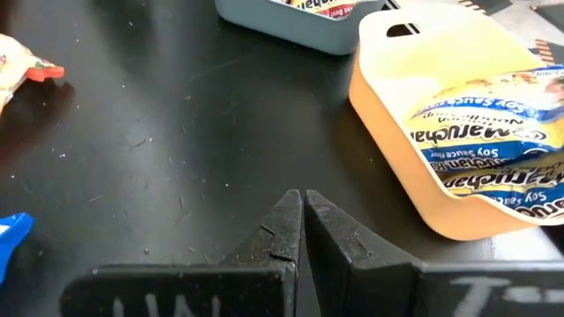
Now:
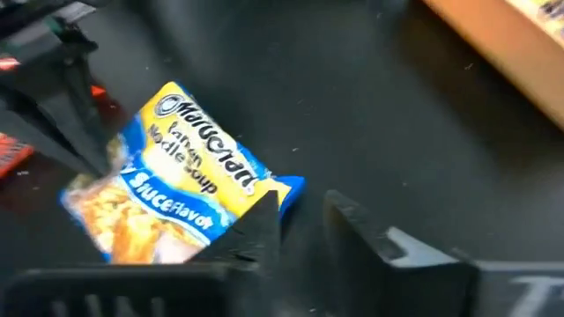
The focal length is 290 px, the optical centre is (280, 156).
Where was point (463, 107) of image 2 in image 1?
[359, 186]
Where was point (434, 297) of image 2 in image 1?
on the gripper
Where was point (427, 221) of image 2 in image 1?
hidden
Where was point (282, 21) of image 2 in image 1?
[246, 86]
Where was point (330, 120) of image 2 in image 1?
[261, 168]
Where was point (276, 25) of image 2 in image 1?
[241, 87]
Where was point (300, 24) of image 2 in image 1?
[259, 93]
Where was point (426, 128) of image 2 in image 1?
[329, 193]
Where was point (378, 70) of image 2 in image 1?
[306, 142]
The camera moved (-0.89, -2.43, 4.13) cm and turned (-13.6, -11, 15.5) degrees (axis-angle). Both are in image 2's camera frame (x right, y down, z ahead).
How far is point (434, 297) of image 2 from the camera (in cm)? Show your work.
Match in image 1: it moves with the camera, so can't triangulate
Depth ≈ 4.4 cm
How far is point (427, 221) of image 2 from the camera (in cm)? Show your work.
Match in image 1: hidden, so can't triangulate
Depth ≈ 16.4 cm
